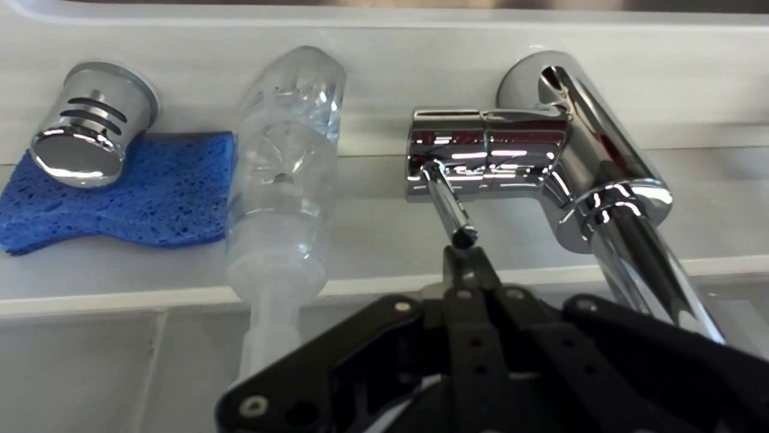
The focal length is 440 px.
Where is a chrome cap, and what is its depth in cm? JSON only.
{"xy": [93, 125], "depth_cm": 20.8}
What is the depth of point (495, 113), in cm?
21.7
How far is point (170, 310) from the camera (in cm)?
22.9
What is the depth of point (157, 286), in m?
0.226
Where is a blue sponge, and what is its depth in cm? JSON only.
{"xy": [145, 192], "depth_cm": 23.4}
